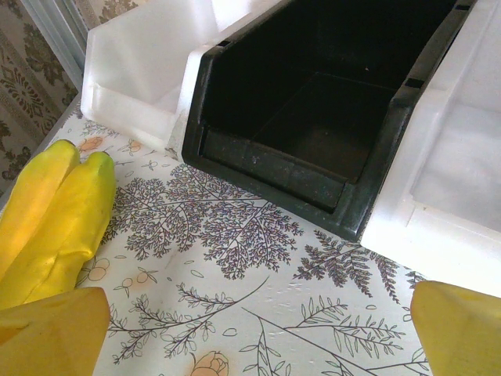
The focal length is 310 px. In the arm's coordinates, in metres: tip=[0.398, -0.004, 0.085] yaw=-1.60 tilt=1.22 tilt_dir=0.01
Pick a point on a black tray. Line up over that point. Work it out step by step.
Black tray: at (313, 117)
Going straight down, the gripper lands at: (276, 360)
Error right in the picture ≈ 0.042 m
Error up in the picture ≈ 0.178 m
Picture right, in the arm's axes = (cos(yaw), sin(yaw)) = (cos(-1.60), sin(-1.60)) = (-0.029, -1.000)
Picture up, in the arm's axes = (-sin(yaw), cos(yaw)) = (1.000, -0.029)
Move = error right × picture right + error up × picture up = 0.042 × (-0.029, -1.000) + 0.178 × (1.000, -0.029) = (0.177, -0.047) m
Goal = tip + move = (0.398, -0.004) + (0.177, -0.047) = (0.575, -0.051) m
Distance to move = √(0.177² + (-0.047)²) = 0.183 m
Lined up before the move (within 0.02 m)? 0.183 ≥ 0.02, so no
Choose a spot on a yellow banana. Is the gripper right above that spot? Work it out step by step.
Yellow banana: at (55, 219)
Going straight down, the gripper lands at: (276, 360)
Error right in the picture ≈ -0.119 m
Error up in the picture ≈ 0.068 m
Picture right, in the arm's axes = (cos(yaw), sin(yaw)) = (cos(-1.60), sin(-1.60)) = (-0.029, -1.000)
Picture up, in the arm's axes = (-sin(yaw), cos(yaw)) = (1.000, -0.029)
Move = error right × picture right + error up × picture up = -0.119 × (-0.029, -1.000) + 0.068 × (1.000, -0.029) = (0.071, 0.117) m
Goal = tip + move = (0.398, -0.004) + (0.071, 0.117) = (0.469, 0.113) m
Distance to move = √(0.071² + 0.117²) = 0.137 m
Lined up (within 0.02 m)? 0.137 ≥ 0.02, so no
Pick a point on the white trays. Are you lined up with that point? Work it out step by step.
White trays: at (141, 70)
Going straight down, the gripper lands at: (276, 360)
Error right in the picture ≈ -0.106 m
Error up in the picture ≈ 0.230 m
Picture right, in the arm's axes = (cos(yaw), sin(yaw)) = (cos(-1.60), sin(-1.60)) = (-0.029, -1.000)
Picture up, in the arm's axes = (-sin(yaw), cos(yaw)) = (1.000, -0.029)
Move = error right × picture right + error up × picture up = -0.106 × (-0.029, -1.000) + 0.230 × (1.000, -0.029) = (0.233, 0.099) m
Goal = tip + move = (0.398, -0.004) + (0.233, 0.099) = (0.631, 0.095) m
Distance to move = √(0.233² + 0.099²) = 0.253 m
Lined up (within 0.02 m)? 0.253 ≥ 0.02, so no
